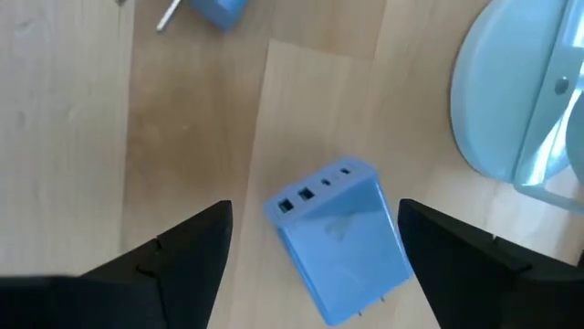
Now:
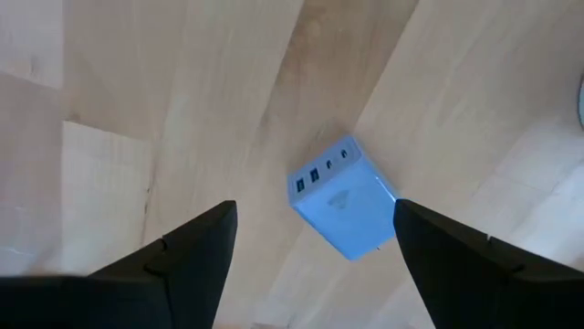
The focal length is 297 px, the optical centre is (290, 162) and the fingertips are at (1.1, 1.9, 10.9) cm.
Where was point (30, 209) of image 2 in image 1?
out of view
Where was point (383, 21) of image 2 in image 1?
[231, 108]
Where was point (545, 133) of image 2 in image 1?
[447, 181]
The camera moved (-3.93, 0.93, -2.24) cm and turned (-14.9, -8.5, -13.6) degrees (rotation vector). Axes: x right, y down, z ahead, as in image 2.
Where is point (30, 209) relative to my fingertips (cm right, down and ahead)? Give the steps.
Same point in image 1: out of view, so can't triangulate
Depth by eye ~ 17.1 cm
Right of the camera = (x - centre x) * depth / focal length = (30 - 290) * 17.1 / 297 = -15.0 cm
Down from the camera = (y - centre y) * depth / focal length = (209 - 162) * 17.1 / 297 = 2.7 cm
From the fingertips = (right, down, depth) - fingertips = (-15.0, 2.7, 17.1) - (1.1, 1.9, 10.9) = (-16.1, 0.8, 6.2) cm
Between the fingers? no
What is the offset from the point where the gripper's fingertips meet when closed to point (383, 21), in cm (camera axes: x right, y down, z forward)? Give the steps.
Same point in image 1: (231, 108)
Lens distortion: small
Corrected for the turn = (231, 108) rotated by (14.9, 8.5, 13.6) degrees = (297, 16)
Shift in x = 297 - 383 = -86 px
Pixels from centre = 297 - 290 = 7 px
Depth = (focal length * move right - pixels from centre * move ahead) / shift = (297 * (-3.93) - 7 * (-2.24)) / (-86) = (-1167.21 - (-15.68)) / (-86) = -1151.53 / (-86) = 13.4 cm
Right of the camera = (x - centre x) * depth / focal length = (383 - 290) * 13.4 / 297 = 4.2 cm
Down from the camera = (y - centre y) * depth / focal length = (21 - 162) * 13.4 / 297 = -6.4 cm
From the fingertips = (right, down, depth) - fingertips = (4.2, -6.4, 13.4) - (1.1, 1.9, 10.9) = (3.1, -8.3, 2.5) cm
Between the fingers? no
